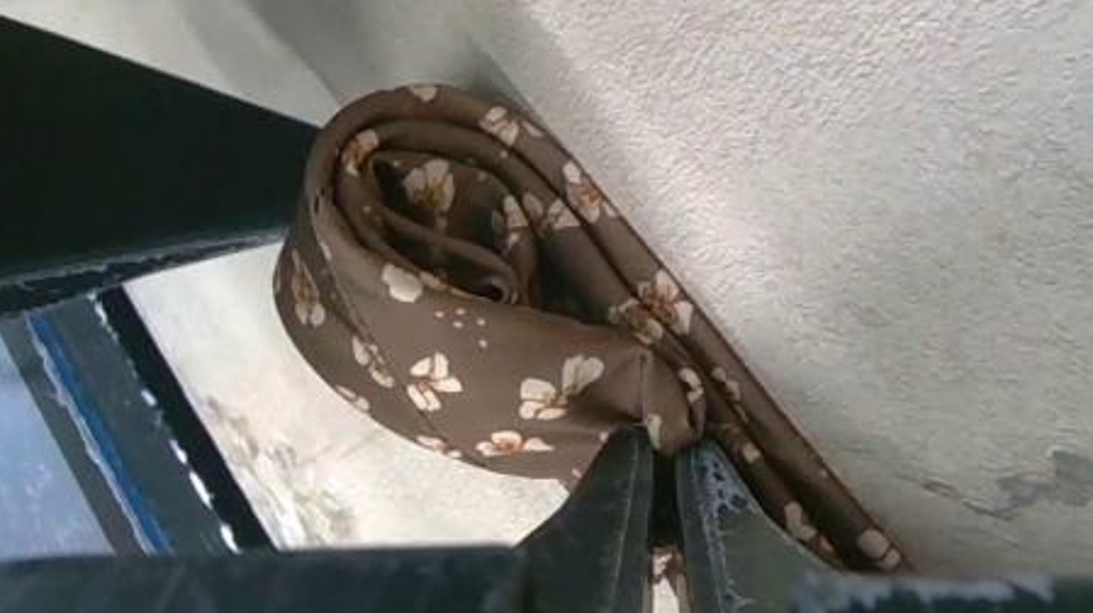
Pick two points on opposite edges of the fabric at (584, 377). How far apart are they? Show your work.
True span ≈ 3.7 cm
Edge pixels: (492, 469), (678, 284)
Span in the image = sqrt((678 - 492)^2 + (469 - 284)^2) = 262 px
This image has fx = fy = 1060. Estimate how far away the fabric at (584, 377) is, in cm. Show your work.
Distance = focal length * true span / span in the image = 1060 * 3.7 / 262 = 15.0 cm
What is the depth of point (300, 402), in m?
0.255
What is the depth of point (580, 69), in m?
0.150
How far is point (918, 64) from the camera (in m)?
0.113
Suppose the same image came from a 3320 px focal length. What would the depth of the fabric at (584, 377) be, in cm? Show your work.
Distance = focal length * true span / span in the image = 3320 * 3.7 / 262 = 46.9 cm
